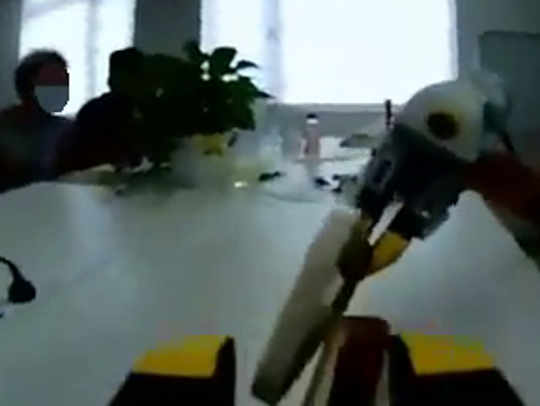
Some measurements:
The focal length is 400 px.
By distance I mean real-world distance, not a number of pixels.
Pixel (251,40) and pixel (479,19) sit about 1.54 metres from each other.
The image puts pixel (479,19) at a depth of 1.97 metres.
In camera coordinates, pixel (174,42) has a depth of 2.72 metres.
